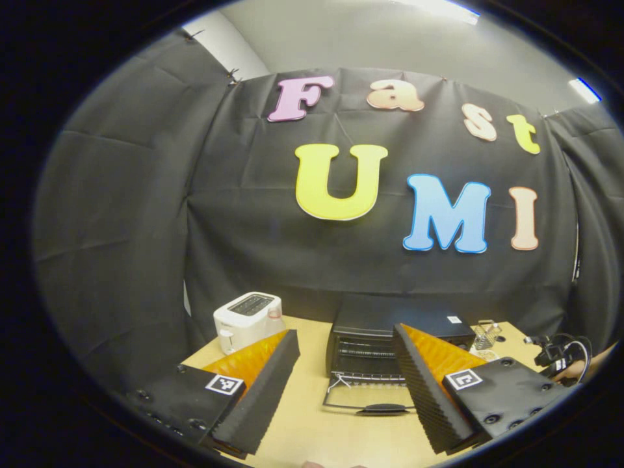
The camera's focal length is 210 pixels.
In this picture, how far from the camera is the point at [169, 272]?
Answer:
Estimated at 0.721 meters.
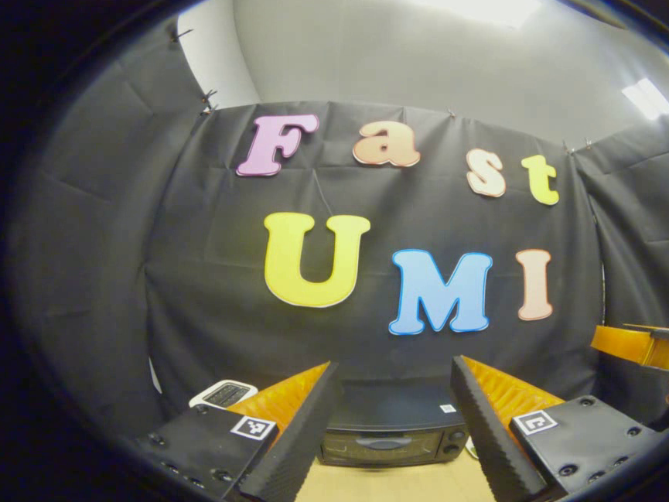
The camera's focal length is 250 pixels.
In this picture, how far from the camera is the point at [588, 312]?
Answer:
Estimated at 0.455 meters.
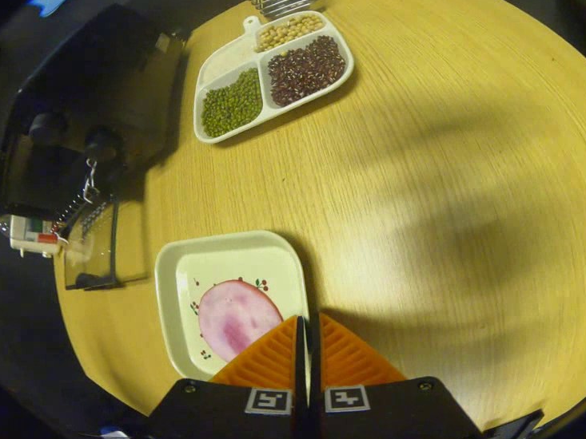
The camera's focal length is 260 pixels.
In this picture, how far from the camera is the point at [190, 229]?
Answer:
Estimated at 0.220 meters.
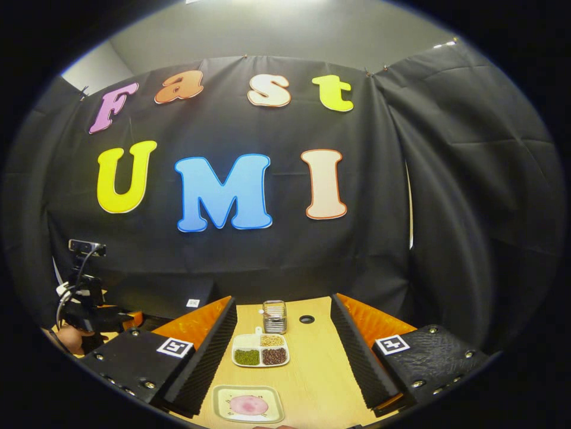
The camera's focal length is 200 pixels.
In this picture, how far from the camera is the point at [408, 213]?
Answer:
Estimated at 0.699 meters.
